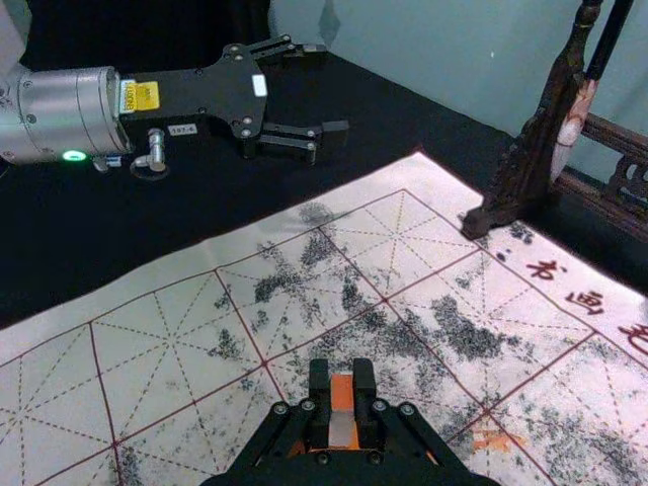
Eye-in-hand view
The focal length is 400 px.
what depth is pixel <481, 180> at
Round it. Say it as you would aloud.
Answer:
thirty-nine centimetres
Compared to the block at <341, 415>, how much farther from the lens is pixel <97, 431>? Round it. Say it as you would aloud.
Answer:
nine centimetres
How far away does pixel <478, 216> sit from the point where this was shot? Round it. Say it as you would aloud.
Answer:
thirty-two centimetres
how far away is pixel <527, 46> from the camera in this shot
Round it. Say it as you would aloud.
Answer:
thirty-nine centimetres
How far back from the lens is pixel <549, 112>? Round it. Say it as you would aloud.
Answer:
twenty-seven centimetres
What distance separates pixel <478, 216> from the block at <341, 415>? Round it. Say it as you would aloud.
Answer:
twenty-two centimetres
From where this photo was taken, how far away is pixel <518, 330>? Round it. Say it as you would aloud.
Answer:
twenty-seven centimetres
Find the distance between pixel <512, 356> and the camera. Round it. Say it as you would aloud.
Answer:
twenty-five centimetres
